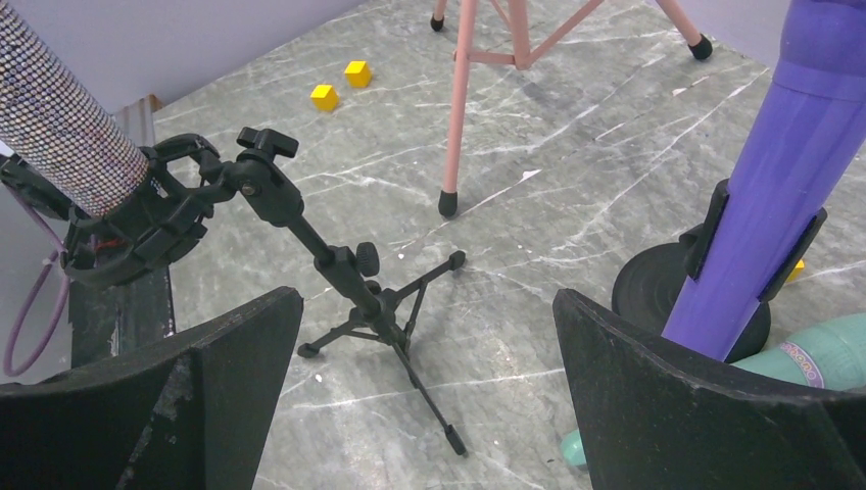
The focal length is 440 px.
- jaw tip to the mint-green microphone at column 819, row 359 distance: 29.9cm
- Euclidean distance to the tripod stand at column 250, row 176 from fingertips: 11.2cm
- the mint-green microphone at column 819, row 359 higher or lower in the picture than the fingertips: lower
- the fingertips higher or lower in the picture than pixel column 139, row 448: higher
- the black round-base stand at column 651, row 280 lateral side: right
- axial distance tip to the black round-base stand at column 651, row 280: 13.4cm
